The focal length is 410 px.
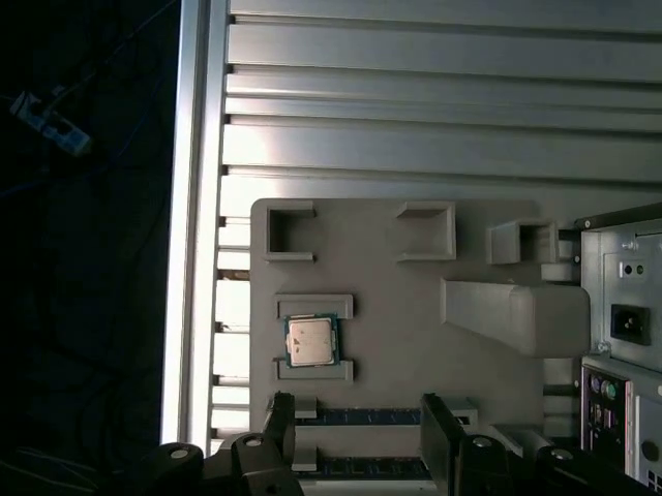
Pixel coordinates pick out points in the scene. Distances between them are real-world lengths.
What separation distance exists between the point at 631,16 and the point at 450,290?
0.27 metres

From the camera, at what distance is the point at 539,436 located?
28.5 centimetres

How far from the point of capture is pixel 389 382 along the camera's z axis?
30.1 centimetres

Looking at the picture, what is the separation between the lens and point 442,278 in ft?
1.00

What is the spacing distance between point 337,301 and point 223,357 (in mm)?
97

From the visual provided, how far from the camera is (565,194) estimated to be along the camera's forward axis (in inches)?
12.38

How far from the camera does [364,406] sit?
30.0cm

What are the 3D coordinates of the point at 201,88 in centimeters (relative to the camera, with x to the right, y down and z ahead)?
(-10.1, -12.8, 31.5)

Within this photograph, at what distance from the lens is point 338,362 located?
290mm

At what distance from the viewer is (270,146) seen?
0.31 meters

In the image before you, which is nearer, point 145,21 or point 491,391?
point 491,391

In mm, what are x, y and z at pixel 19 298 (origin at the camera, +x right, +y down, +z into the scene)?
(-856, 122, 1108)

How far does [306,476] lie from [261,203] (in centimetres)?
19.6

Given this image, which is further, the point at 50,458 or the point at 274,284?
the point at 50,458

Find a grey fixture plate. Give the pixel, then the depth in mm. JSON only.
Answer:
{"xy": [414, 311], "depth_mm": 303}

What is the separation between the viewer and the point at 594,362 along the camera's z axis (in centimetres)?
28.6

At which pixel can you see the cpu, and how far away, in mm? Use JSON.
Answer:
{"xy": [311, 342], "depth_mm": 287}

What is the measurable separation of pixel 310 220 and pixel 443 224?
9.5 centimetres

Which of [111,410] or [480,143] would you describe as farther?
[111,410]
